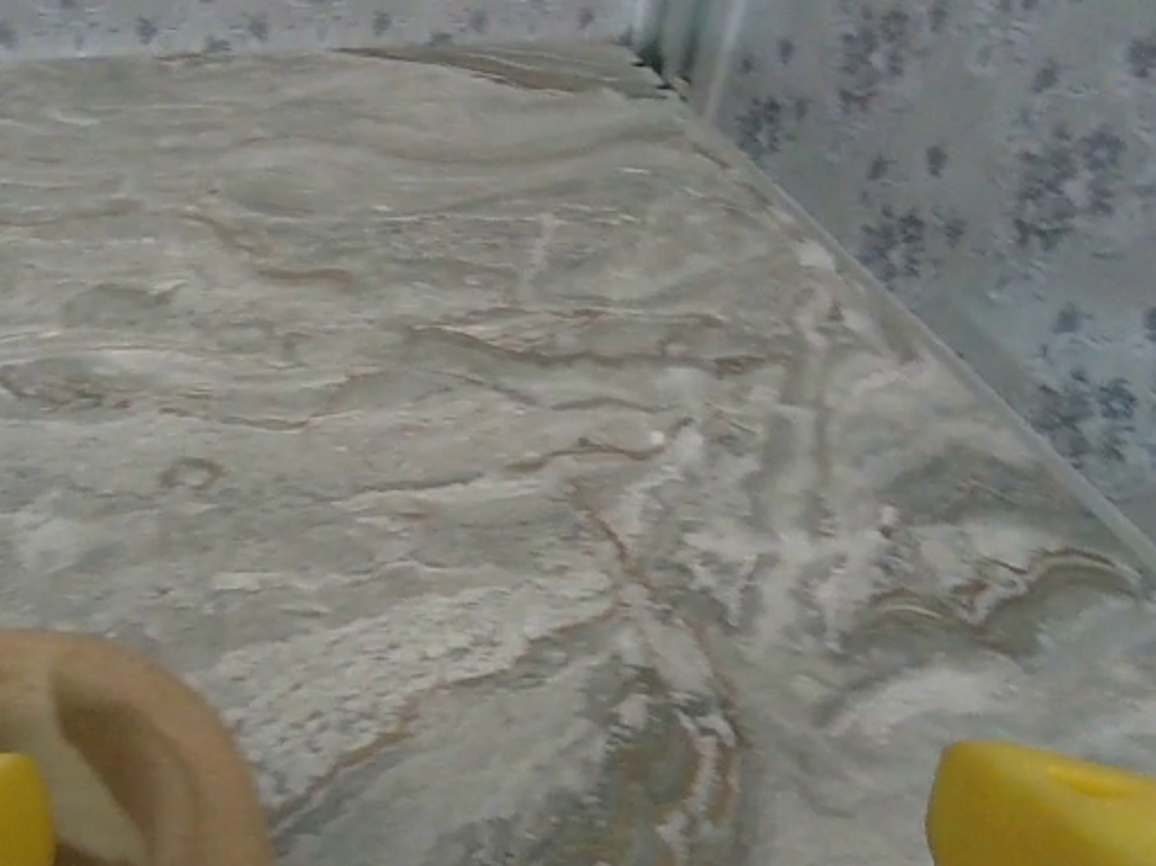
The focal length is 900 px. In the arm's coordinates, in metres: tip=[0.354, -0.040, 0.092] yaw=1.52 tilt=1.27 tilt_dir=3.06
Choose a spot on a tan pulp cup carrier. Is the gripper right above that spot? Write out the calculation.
Tan pulp cup carrier: at (170, 819)
Spot straight below the gripper: below the picture
Offset right in the picture ~ -0.037 m
Offset up in the picture ~ 0.005 m
Picture right, in the arm's axes = (cos(yaw), sin(yaw)) = (cos(1.52), sin(1.52)) = (0.051, 0.999)
Picture up, in the arm's axes = (-sin(yaw), cos(yaw)) = (-0.999, 0.051)
Move = offset right * picture right + offset up * picture up = -0.037 * (0.051, 0.999) + 0.005 * (-0.999, 0.051) = (-0.007, -0.037) m
Goal = tip + move = (0.354, -0.040) + (-0.007, -0.037) = (0.347, -0.077) m
Distance to move = sqrt((-0.007)**2 + (-0.037)**2) = 0.038 m
Lined up (within 0.02 m)? 0.038 >= 0.02, so no
